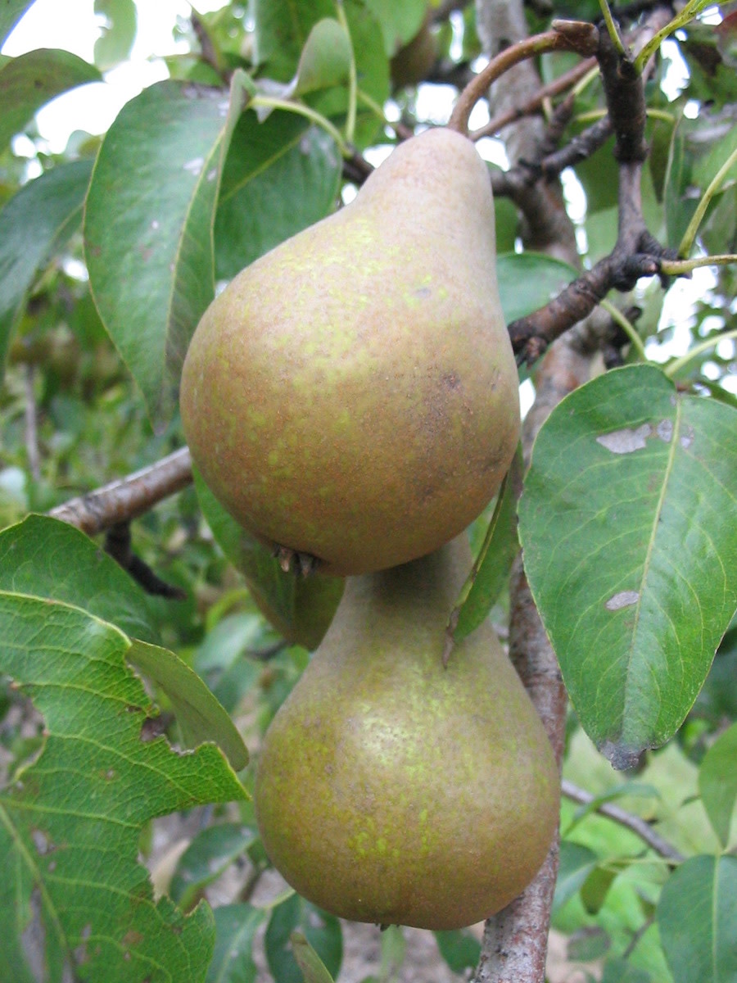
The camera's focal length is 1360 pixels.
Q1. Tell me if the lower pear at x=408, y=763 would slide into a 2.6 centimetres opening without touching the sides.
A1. No.

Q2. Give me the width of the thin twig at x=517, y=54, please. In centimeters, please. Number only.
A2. 0.4

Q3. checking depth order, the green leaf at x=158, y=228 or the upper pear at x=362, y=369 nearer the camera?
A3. upper pear

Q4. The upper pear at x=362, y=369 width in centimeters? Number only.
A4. 6.6

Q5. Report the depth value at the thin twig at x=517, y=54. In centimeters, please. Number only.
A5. 32.1

